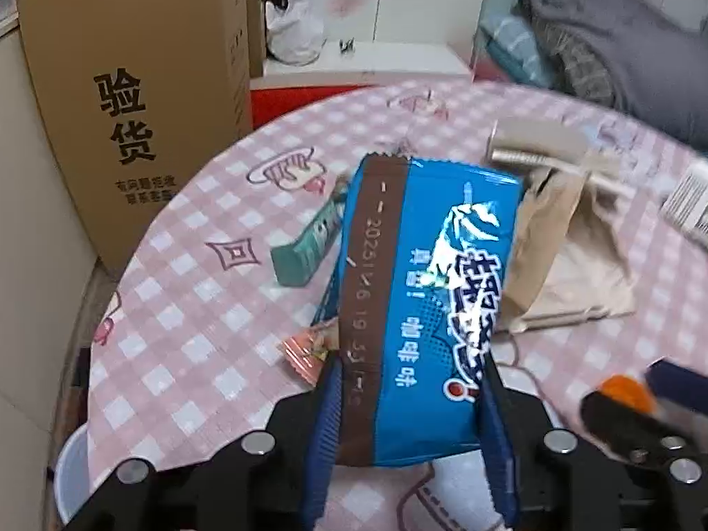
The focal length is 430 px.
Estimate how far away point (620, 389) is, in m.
0.162
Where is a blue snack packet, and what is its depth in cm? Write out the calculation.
Pixel: (427, 239)
Edges: (384, 465), (436, 160)
Span in pixels = sqrt((436 - 384)^2 + (465 - 160)^2) = 309 px
True span: about 8.9 cm
Distance from the camera = focal length * true span / span in pixels = 430 * 8.9 / 309 = 12.4 cm
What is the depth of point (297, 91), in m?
1.131
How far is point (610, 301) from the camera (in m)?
0.217
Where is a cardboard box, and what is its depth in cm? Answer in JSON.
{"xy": [257, 7], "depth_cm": 97.9}
